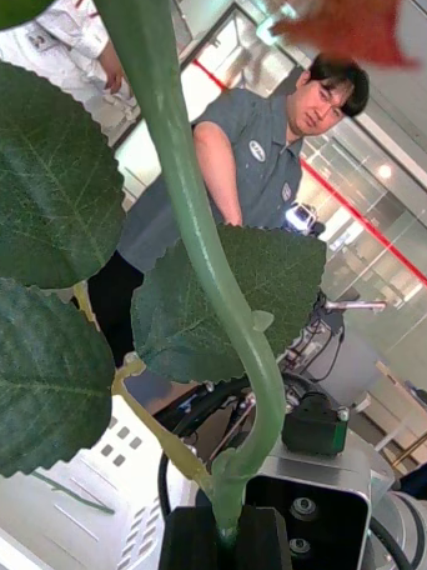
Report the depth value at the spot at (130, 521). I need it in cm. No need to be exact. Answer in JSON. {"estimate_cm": 71}
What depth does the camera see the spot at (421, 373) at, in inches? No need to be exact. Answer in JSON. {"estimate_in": 174}
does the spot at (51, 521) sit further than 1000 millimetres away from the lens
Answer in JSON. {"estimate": false}
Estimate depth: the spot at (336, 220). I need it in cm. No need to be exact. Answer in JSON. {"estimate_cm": 451}
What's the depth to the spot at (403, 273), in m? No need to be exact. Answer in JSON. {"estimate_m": 4.42}
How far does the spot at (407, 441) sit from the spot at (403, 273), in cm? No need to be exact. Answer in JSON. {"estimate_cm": 148}
